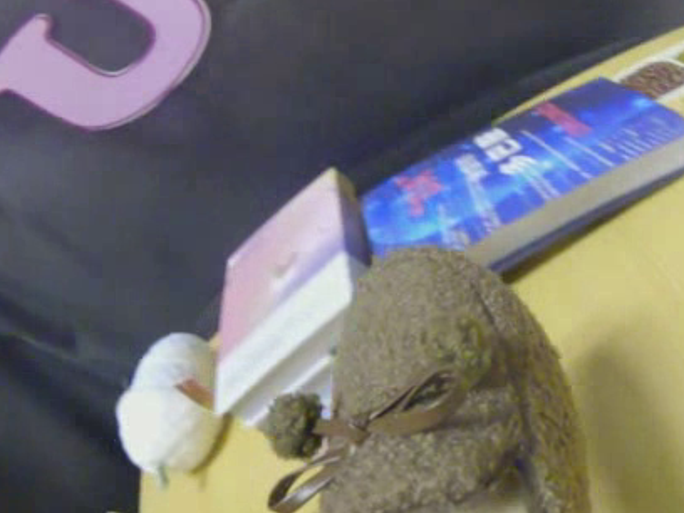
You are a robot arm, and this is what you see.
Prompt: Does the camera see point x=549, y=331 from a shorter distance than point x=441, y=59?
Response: Yes

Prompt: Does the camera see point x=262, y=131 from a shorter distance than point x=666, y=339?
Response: No

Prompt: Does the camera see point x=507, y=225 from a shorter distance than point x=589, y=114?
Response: Yes

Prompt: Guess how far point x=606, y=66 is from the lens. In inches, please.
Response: Roughly 23.5 inches

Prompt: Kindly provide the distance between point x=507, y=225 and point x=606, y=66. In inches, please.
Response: Roughly 14.4 inches

